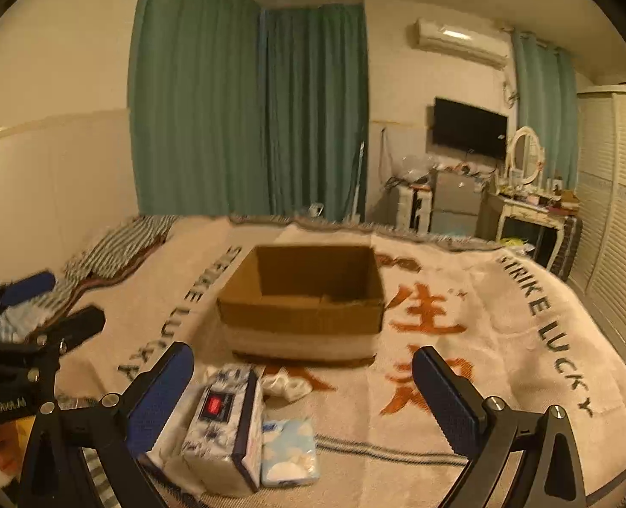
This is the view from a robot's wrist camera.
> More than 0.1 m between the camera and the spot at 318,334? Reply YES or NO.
YES.
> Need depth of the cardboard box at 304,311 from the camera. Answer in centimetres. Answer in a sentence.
From the viewpoint of this photo, the cardboard box at 304,311 is 30.6 cm away.
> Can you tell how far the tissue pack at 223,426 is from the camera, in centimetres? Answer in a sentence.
The tissue pack at 223,426 is at a depth of 16.6 cm.
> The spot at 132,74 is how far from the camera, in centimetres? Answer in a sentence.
The spot at 132,74 has a depth from the camera of 71.6 cm.
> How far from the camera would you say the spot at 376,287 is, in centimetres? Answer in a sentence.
Along the camera's viewing axis, the spot at 376,287 is 37.9 cm out.
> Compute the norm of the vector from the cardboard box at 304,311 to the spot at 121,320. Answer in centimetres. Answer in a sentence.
The actual distance between the cardboard box at 304,311 and the spot at 121,320 is close to 36.0 cm.
